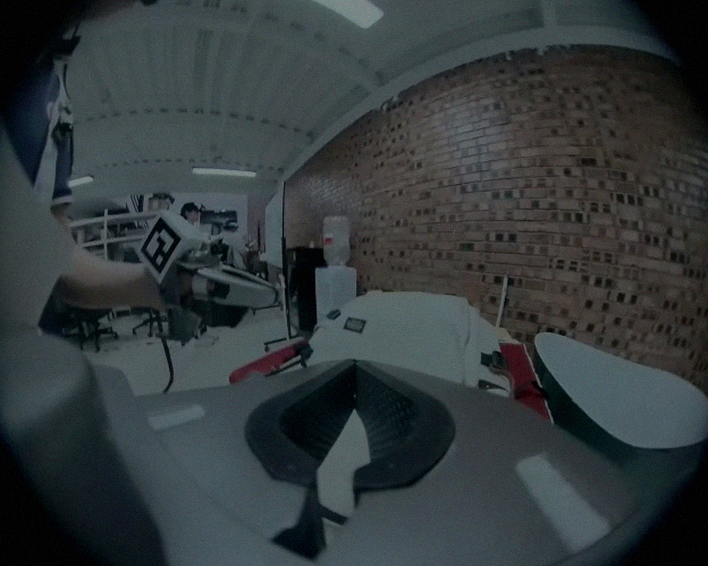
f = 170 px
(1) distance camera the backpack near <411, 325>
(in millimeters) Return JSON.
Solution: {"result_mm": 291}
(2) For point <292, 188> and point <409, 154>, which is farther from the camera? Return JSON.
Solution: {"result": "point <292, 188>"}
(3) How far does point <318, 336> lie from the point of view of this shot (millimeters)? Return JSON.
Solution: {"result_mm": 359}
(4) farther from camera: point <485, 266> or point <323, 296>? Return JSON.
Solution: {"result": "point <323, 296>"}
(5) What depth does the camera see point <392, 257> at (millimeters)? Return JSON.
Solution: {"result_mm": 1334}
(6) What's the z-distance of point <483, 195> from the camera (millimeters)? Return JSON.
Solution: {"result_mm": 759}
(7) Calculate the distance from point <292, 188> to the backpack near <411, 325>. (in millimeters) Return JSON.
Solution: {"result_mm": 3317}
